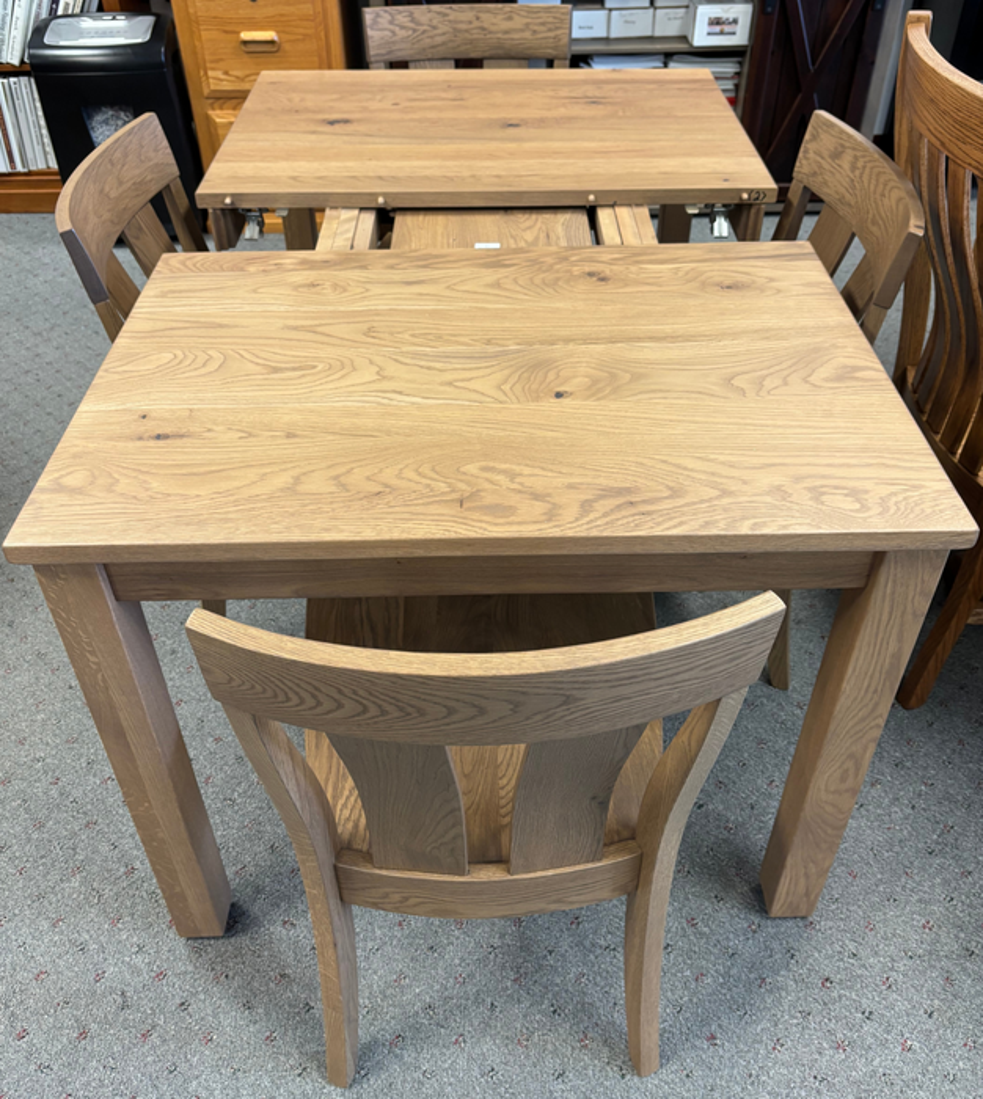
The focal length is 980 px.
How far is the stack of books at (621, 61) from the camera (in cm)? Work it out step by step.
Endpoints: (587, 62), (664, 61)
Real size ≈ 24.2 cm
Size in pixels = sqrt((664 - 587)^2 + (62 - 61)^2) = 77 px
Distance from the camera = focal length * real size / size in pixels = 980 * 24.2 / 77 = 308.0 cm
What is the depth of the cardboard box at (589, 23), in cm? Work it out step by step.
Endpoints: (571, 23), (608, 23)
Real size ≈ 11.3 cm
Size in pixels = 608 - 571 = 37 px
Distance from the camera = focal length * real size / size in pixels = 980 * 11.3 / 37 = 299.3 cm
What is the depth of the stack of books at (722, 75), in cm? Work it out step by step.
Endpoints: (667, 66), (739, 77)
Real size ≈ 23.0 cm
Size in pixels = sqrt((739 - 667)^2 + (77 - 66)^2) = 73 px
Distance from the camera = focal length * real size / size in pixels = 980 * 23.0 / 73 = 308.8 cm
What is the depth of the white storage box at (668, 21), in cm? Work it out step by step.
Endpoints: (653, 21), (687, 21)
Real size ≈ 10.4 cm
Size in pixels = 687 - 653 = 34 px
Distance from the camera = focal length * real size / size in pixels = 980 * 10.4 / 34 = 299.8 cm
